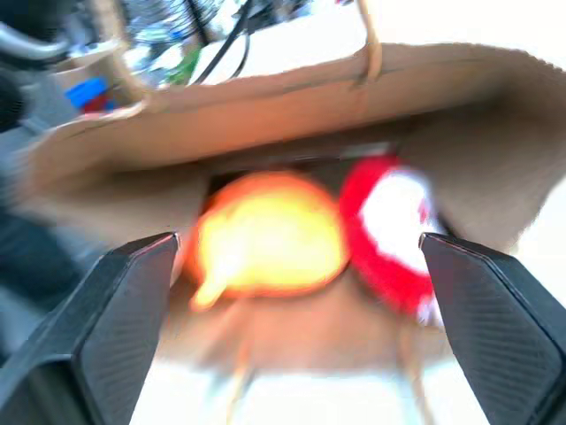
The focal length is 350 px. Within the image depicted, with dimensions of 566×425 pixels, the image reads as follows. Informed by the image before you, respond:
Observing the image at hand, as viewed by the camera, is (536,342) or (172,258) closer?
(536,342)

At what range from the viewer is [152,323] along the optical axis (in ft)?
0.260

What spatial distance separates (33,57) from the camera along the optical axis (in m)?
0.241

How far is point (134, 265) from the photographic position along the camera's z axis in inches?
2.83

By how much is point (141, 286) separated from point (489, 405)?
0.076 meters

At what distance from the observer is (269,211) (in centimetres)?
18.1

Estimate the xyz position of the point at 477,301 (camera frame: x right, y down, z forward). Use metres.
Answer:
(0.042, 0.019, 0.074)

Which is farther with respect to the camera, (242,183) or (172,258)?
(242,183)

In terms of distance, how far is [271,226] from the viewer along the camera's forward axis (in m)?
0.177

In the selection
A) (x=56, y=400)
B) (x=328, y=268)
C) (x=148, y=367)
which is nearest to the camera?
(x=56, y=400)

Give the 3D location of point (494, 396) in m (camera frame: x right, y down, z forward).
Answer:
(0.043, 0.037, 0.069)

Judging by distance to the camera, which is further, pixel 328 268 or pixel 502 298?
pixel 328 268

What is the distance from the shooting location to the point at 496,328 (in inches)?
2.67

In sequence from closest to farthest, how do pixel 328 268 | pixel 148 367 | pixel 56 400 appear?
pixel 56 400 → pixel 148 367 → pixel 328 268

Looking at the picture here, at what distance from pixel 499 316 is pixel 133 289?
2.84 inches

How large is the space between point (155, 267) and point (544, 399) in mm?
81

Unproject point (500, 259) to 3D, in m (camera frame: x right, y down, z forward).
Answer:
(0.046, 0.010, 0.072)

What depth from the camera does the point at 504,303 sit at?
0.066m

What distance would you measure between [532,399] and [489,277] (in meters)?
0.022

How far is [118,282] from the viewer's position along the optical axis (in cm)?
6.5

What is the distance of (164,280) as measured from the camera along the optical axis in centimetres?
9.1
